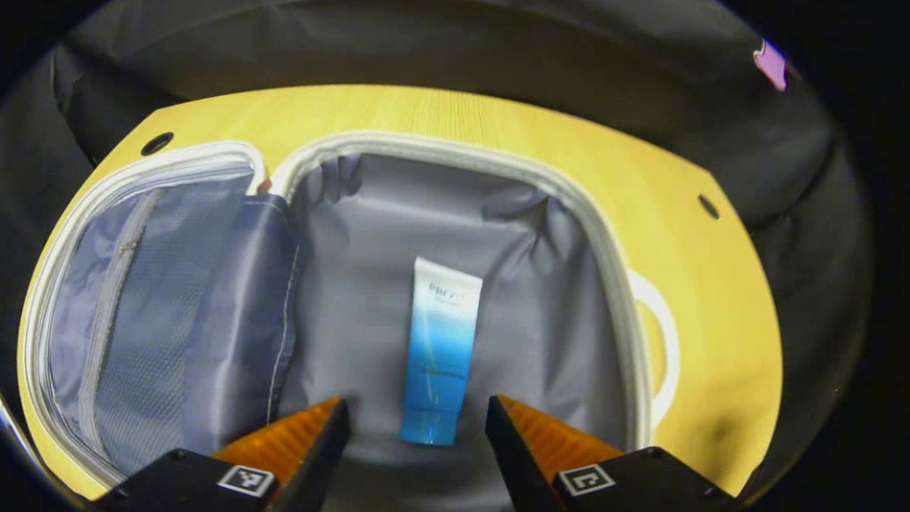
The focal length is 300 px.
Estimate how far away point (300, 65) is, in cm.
28.0
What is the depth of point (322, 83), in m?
0.313
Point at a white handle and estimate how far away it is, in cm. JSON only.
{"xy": [645, 290], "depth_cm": 22.8}
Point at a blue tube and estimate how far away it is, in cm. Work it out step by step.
Pixel: (445, 288)
Edges: (408, 349), (470, 355)
Span in pixels = sqrt((470 - 408)**2 + (355 - 349)**2) = 62 px
Physical span ~ 3.5 cm
Distance = focal length * physical span / span in pixels = 300 * 3.5 / 62 = 16.9 cm
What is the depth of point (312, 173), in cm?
16.8
